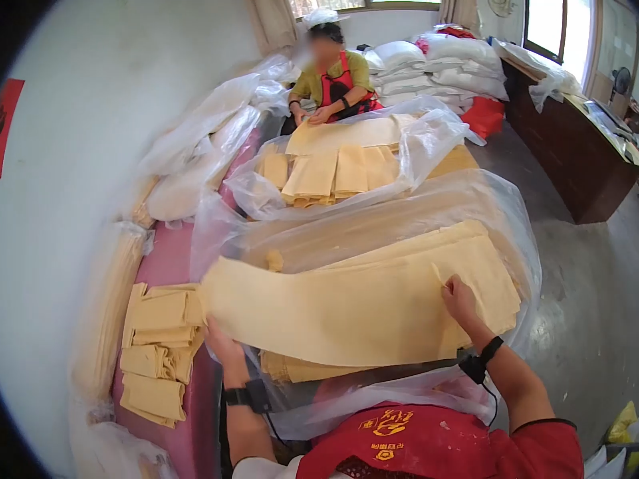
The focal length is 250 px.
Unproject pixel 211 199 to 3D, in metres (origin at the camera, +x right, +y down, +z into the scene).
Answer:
(-0.368, -0.135, 0.766)

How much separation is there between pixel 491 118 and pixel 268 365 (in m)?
2.354

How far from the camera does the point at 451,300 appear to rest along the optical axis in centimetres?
48.1

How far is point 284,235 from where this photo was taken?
32.29 inches

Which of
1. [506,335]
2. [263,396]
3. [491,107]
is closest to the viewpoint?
[263,396]

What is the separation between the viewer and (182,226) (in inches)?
33.35

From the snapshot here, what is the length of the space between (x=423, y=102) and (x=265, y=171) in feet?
2.959

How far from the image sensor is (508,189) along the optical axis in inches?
28.63

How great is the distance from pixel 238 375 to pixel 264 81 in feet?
5.456

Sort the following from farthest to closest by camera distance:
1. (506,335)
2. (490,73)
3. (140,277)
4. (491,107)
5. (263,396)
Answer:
(491,107) → (490,73) → (140,277) → (506,335) → (263,396)

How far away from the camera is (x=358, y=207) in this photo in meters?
0.809

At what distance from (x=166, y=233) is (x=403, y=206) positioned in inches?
36.23

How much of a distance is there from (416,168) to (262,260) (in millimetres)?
642

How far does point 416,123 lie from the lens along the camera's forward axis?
974 mm

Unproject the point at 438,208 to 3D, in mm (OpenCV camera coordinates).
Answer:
(407, -107, 763)

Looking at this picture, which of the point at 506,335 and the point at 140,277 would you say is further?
the point at 140,277

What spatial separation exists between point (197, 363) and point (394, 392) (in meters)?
0.521

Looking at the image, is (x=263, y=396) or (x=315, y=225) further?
(x=315, y=225)

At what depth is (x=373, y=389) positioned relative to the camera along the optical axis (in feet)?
1.479

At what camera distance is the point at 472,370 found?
1.259 ft

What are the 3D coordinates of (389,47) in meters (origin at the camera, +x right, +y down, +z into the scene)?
(0.552, -1.652, 1.541)

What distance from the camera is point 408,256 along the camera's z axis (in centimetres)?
63.5

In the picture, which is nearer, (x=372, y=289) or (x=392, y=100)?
(x=372, y=289)
